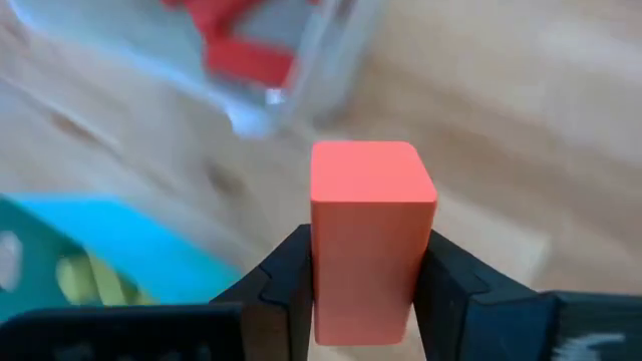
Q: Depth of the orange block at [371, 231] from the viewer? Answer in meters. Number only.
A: 0.075
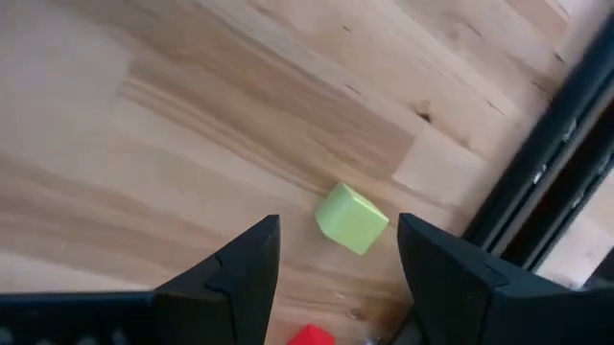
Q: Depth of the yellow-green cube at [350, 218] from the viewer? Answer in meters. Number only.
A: 0.186
